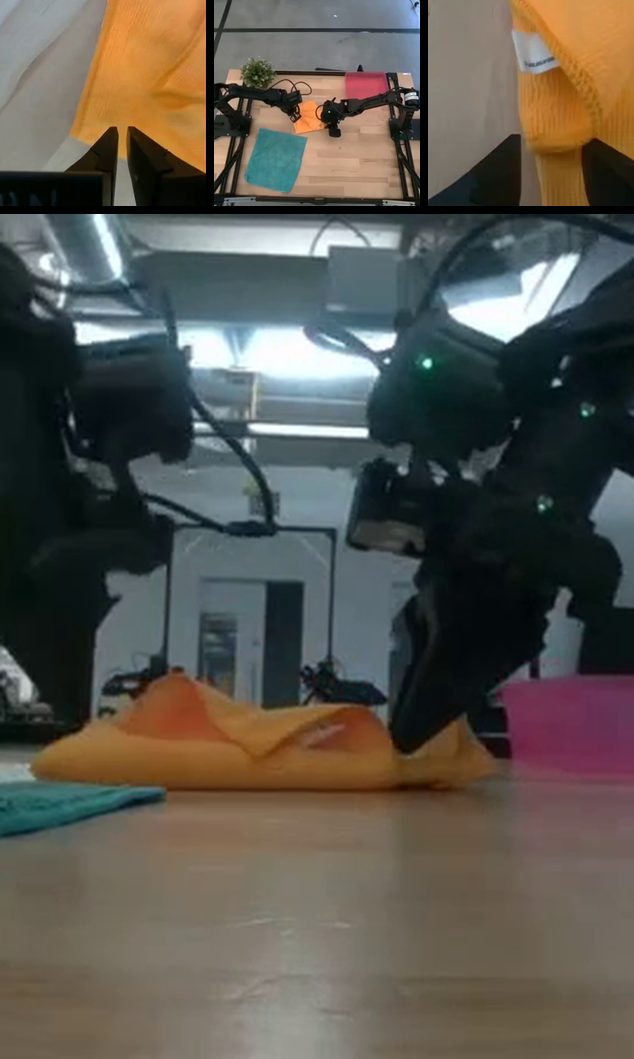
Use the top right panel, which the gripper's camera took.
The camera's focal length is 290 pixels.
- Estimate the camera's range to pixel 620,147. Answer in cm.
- ~11.6 centimetres
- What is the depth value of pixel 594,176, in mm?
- ~97 millimetres
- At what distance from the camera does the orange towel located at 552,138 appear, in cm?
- ~10.4 centimetres
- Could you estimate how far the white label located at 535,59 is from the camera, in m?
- ~0.106 metres
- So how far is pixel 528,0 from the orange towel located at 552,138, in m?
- ~0.052 metres
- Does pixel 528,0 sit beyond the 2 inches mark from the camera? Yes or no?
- yes
